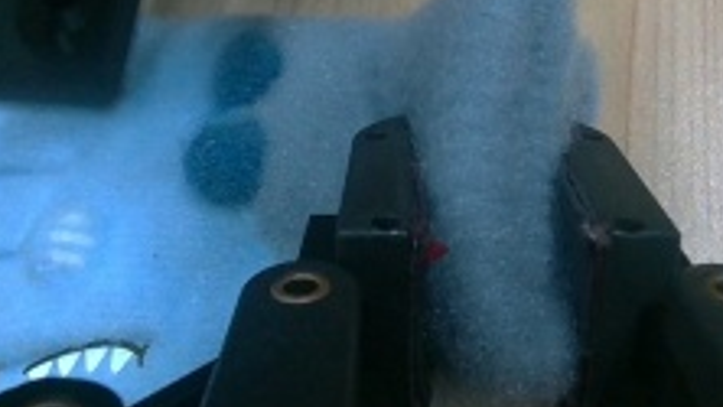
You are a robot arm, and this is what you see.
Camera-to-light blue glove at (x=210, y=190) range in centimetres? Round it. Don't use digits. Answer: eleven centimetres
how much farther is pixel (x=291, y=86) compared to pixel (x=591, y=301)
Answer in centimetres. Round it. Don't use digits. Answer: three centimetres
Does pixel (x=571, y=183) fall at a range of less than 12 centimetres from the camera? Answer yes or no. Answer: yes
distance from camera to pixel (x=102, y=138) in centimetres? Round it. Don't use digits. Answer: twelve centimetres
